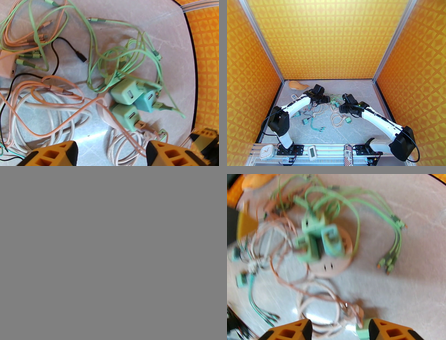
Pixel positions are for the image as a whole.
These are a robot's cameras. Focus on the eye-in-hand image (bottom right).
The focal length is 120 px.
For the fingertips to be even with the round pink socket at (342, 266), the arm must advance 11.8 centimetres.
